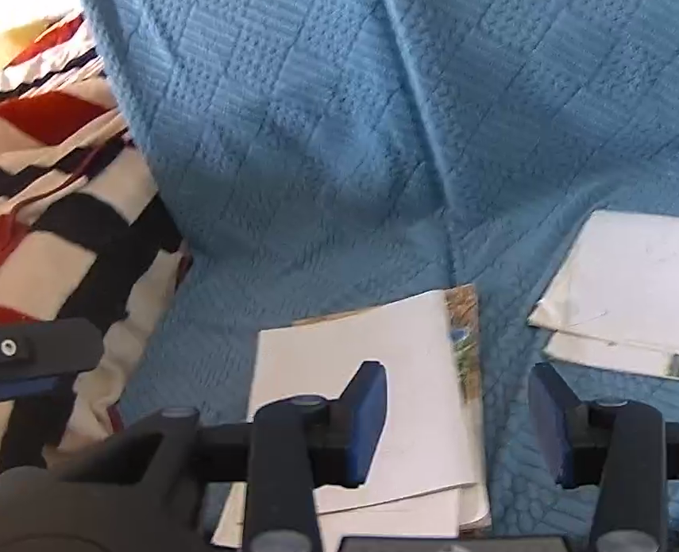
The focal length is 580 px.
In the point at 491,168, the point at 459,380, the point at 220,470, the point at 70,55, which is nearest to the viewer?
the point at 220,470

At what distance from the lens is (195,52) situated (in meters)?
0.585

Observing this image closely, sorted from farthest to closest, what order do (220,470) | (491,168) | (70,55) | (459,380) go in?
1. (70,55)
2. (491,168)
3. (459,380)
4. (220,470)

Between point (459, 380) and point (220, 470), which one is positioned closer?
point (220, 470)

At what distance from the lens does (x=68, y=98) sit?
0.770m

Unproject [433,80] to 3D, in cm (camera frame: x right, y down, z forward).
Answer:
(8.2, -17.8, 51.8)

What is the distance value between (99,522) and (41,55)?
155.1 cm

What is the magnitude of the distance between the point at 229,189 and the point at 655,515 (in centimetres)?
65.5

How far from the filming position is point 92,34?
1.963 feet

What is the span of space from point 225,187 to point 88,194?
173 millimetres

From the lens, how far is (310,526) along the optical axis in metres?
0.065

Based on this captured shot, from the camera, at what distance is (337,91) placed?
0.579m

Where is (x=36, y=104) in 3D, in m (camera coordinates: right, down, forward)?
(-0.452, -0.236, 0.762)

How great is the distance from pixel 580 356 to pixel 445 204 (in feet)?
0.833

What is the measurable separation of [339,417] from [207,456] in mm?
23

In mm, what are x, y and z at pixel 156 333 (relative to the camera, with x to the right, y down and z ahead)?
(-216, 68, 673)

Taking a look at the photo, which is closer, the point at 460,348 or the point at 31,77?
the point at 460,348

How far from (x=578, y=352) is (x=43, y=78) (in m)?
1.320

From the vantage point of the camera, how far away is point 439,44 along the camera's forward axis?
0.499 meters

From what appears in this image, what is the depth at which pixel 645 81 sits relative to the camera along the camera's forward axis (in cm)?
47.9

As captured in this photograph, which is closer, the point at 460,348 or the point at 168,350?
the point at 460,348

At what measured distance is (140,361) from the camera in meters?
0.646

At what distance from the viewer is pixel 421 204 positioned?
63.2 centimetres
